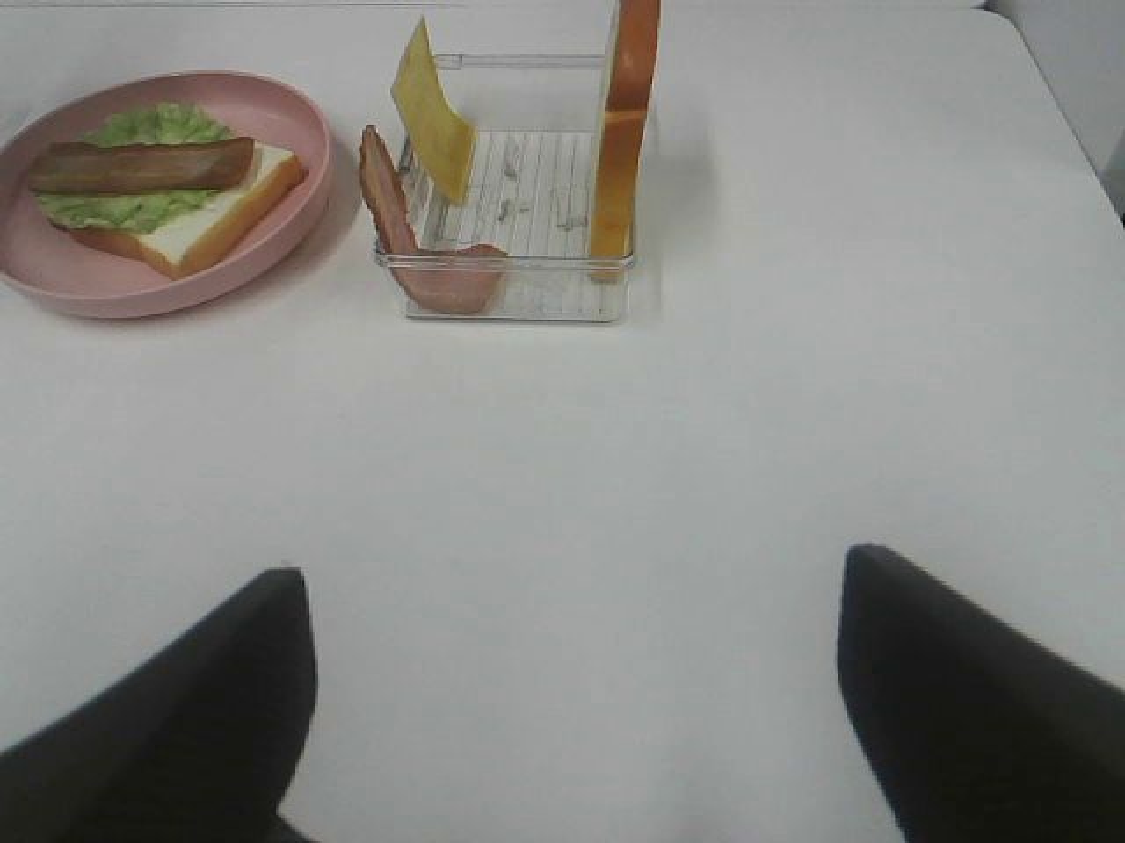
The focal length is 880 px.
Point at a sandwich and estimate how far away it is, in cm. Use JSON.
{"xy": [162, 188], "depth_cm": 49.8}
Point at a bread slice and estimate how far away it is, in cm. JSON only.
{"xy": [194, 241], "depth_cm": 48.0}
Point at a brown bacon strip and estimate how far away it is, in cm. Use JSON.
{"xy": [67, 167], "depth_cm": 50.2}
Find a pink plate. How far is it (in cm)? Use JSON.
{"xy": [76, 280], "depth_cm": 48.9}
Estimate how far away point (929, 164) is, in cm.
54.6
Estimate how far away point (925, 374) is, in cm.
44.0
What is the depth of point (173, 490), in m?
0.41
